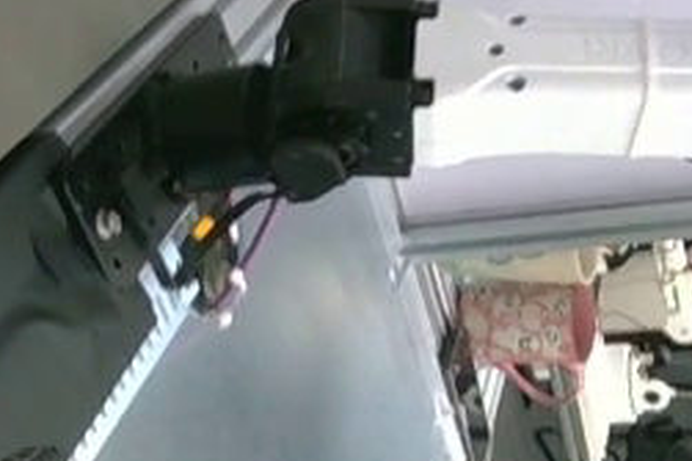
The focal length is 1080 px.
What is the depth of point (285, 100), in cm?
49.3
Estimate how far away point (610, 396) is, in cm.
150.2
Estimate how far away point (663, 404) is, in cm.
154.2
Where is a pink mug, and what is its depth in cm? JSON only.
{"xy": [516, 324], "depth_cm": 106.0}
